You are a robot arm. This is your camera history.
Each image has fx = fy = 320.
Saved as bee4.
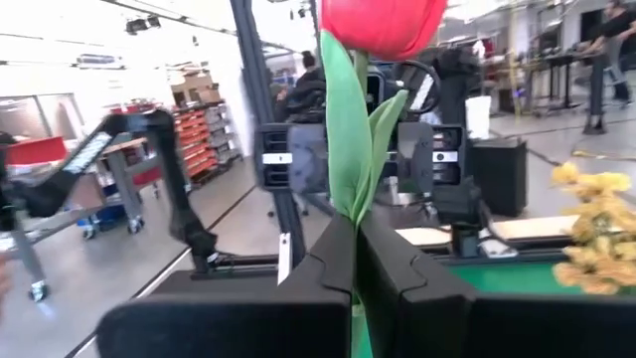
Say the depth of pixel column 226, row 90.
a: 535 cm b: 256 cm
a: 535 cm
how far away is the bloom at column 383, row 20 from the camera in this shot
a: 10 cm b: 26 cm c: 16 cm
a: 10 cm
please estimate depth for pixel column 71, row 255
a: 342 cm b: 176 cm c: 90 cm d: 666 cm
a: 342 cm
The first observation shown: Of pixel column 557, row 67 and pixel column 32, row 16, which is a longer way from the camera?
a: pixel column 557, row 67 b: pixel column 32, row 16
a: pixel column 557, row 67
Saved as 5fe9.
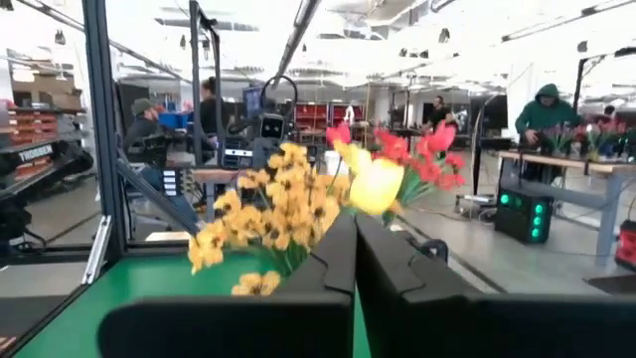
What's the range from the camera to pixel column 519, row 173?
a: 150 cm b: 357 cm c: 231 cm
b: 357 cm
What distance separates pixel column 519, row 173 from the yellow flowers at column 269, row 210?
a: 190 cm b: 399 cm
b: 399 cm
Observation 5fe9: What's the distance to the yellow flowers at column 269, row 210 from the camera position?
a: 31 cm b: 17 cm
a: 31 cm
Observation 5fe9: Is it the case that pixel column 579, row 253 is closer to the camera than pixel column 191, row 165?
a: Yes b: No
b: No
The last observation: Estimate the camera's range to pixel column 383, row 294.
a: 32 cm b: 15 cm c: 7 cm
c: 7 cm
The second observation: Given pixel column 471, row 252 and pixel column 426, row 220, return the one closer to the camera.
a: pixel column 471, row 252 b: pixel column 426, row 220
a: pixel column 471, row 252
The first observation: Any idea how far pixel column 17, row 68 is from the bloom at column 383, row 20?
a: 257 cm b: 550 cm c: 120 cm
b: 550 cm
